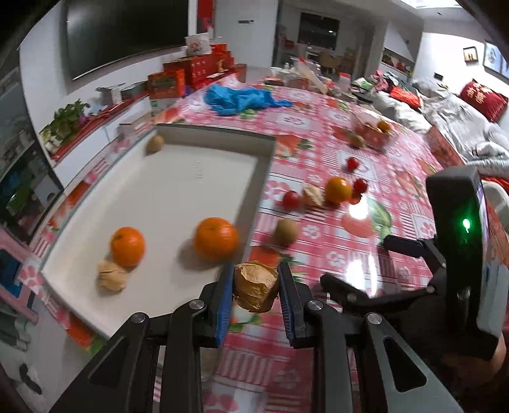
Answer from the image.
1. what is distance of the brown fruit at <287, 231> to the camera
Somewhere near 18.2 cm.
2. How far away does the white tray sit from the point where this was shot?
I'd estimate 25.2 cm.
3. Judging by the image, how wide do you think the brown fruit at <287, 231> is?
roughly 2.4 cm
